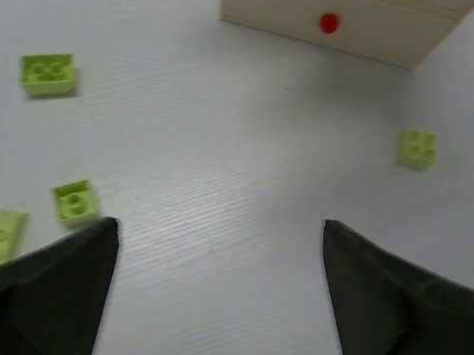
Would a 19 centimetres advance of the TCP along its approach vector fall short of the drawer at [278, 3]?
yes

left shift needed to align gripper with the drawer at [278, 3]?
no

